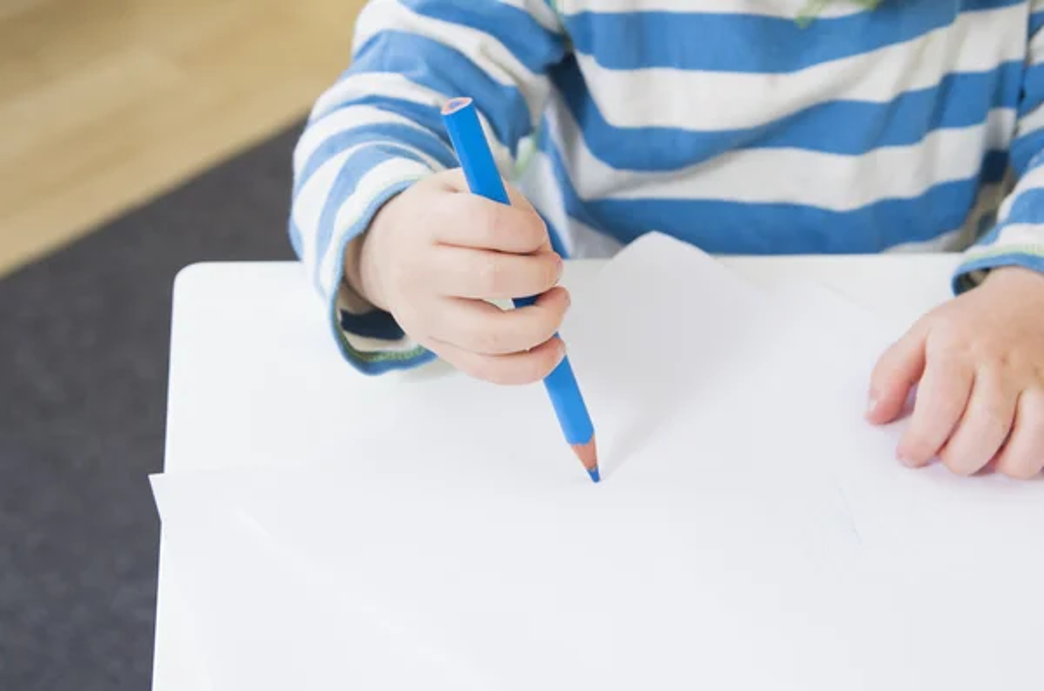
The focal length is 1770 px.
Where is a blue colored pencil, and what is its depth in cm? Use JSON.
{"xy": [495, 192], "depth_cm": 68.2}
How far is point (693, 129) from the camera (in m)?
0.906
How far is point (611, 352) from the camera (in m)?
0.768
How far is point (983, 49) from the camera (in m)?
0.896
